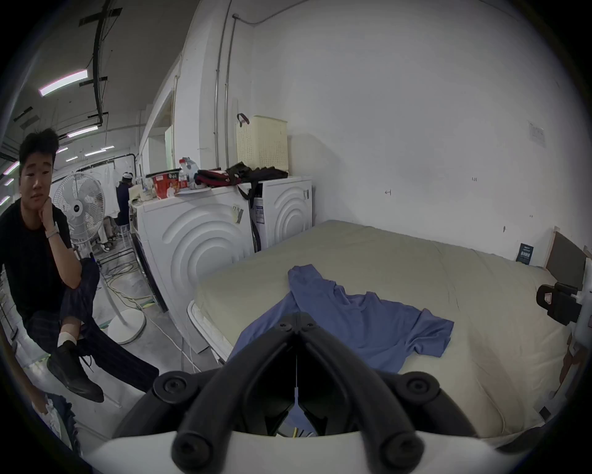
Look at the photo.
Of pixel [173, 235] and pixel [327, 114], which one is farther from the camera?
I'd go with pixel [327, 114].
I want to know how far pixel [249, 162] is from the camera. Measure in centimetres.
Depth: 120.2 centimetres.
What's the z-distance of pixel [183, 193] from the camera (centimetres)?
It's 58.3 centimetres away.
Who is nearer to the camera, pixel [257, 288] or pixel [242, 154]?
The closer one is pixel [257, 288].
How far does the camera sit from pixel [180, 285] (centimetres)?
Approximately 62.2 centimetres.
